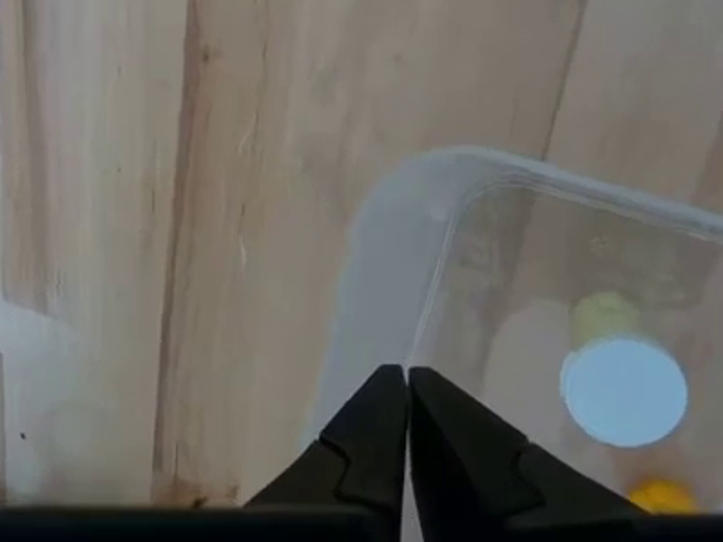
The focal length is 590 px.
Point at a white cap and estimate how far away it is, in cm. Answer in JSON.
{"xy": [622, 379], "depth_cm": 14.0}
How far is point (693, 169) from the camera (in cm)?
18.1
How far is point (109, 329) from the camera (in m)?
0.269
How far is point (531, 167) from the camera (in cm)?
19.6
